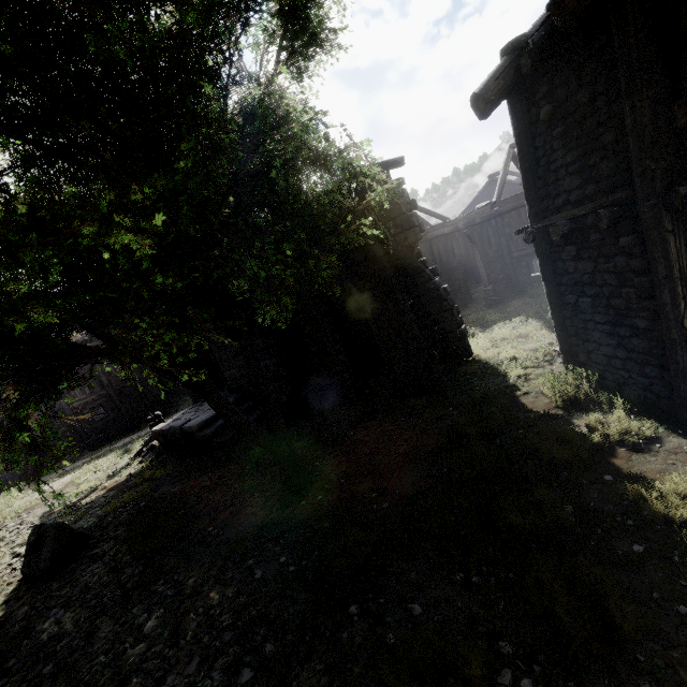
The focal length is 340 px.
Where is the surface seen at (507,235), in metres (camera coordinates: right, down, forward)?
(9.61, -6.34, 20.17)

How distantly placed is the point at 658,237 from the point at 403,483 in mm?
5592

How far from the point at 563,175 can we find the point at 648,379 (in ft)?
13.0

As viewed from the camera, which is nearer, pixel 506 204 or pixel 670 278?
pixel 670 278

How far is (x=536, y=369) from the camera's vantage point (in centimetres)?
987

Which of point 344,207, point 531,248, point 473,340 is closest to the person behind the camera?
point 344,207

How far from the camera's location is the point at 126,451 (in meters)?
15.5

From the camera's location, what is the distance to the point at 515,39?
639 centimetres

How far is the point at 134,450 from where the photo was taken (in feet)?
49.5

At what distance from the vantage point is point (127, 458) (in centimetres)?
1445

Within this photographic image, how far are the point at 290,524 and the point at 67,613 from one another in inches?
158

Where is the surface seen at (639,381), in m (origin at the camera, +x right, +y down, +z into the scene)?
(5.25, 0.68, 6.10)

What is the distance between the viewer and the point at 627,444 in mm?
5590

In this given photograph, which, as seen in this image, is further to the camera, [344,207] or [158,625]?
[344,207]

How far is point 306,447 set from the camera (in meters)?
9.51

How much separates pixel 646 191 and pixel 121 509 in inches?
514

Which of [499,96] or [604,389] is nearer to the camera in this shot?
[499,96]

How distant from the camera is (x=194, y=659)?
432 cm

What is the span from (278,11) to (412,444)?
782cm

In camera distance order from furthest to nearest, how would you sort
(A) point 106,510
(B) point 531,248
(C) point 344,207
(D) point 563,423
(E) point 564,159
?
(B) point 531,248, (A) point 106,510, (C) point 344,207, (D) point 563,423, (E) point 564,159

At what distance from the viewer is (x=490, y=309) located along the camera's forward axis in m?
19.6

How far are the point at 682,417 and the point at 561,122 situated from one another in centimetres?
529

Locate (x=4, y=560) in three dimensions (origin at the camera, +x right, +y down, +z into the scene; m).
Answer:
(-8.32, 5.34, 8.44)
